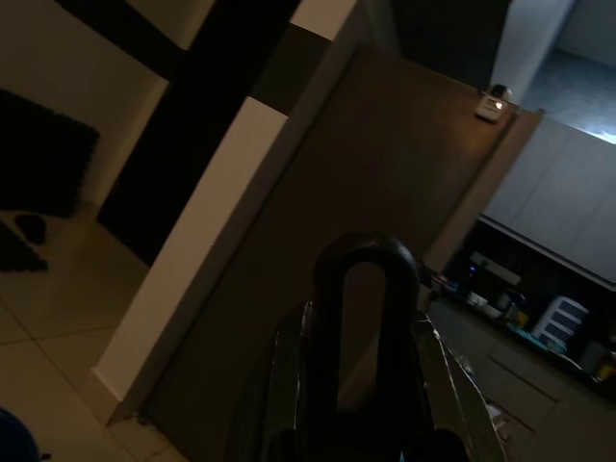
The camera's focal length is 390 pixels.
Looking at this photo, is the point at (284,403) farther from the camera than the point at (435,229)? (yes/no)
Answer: No.
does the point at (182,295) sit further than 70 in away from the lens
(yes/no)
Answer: No.
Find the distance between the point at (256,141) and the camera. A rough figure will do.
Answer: 42 in.
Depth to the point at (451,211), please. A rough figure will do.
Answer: 39 in.
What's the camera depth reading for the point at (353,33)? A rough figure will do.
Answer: 43 in.
